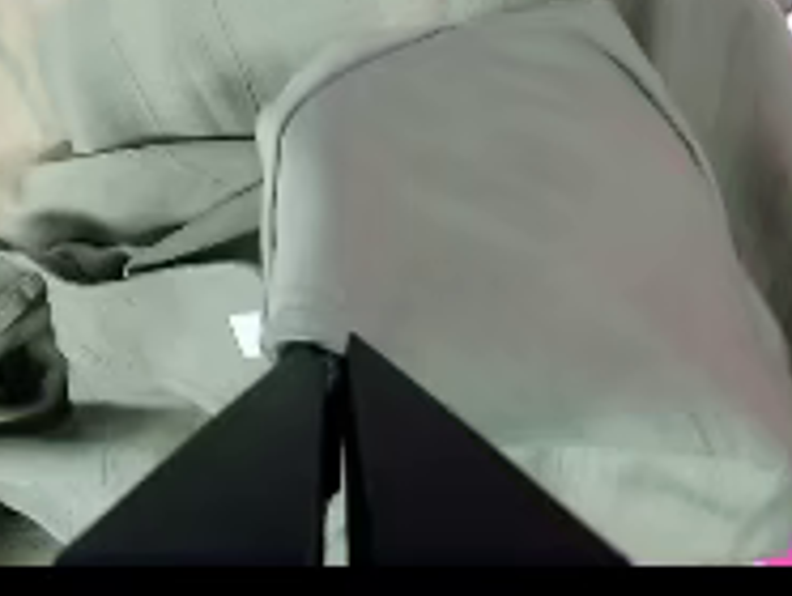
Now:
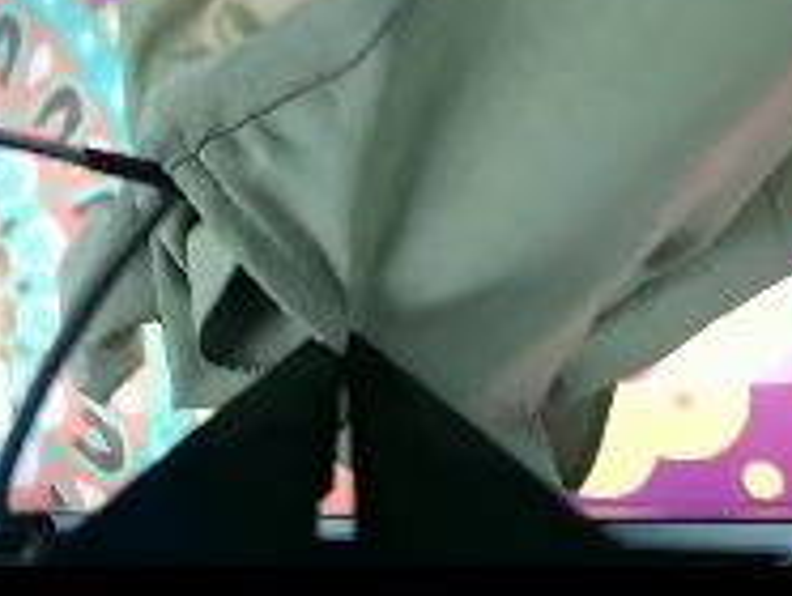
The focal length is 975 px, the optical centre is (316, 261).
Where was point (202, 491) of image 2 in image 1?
on the gripper
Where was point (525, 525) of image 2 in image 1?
on the gripper
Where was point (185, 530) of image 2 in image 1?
on the gripper
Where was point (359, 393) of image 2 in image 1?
on the gripper
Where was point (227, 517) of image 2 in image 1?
on the gripper
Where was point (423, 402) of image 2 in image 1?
on the gripper
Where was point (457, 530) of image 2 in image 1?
on the gripper
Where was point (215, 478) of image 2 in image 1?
on the gripper
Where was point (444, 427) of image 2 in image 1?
on the gripper
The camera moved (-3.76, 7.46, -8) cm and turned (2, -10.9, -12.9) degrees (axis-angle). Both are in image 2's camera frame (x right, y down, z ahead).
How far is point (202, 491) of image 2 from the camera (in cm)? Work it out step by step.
In image 1: it moves with the camera, so can't triangulate
Depth by eye ≈ 10.7 cm
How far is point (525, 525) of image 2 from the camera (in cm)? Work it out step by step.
In image 1: it moves with the camera, so can't triangulate
Depth by eye ≈ 10.1 cm
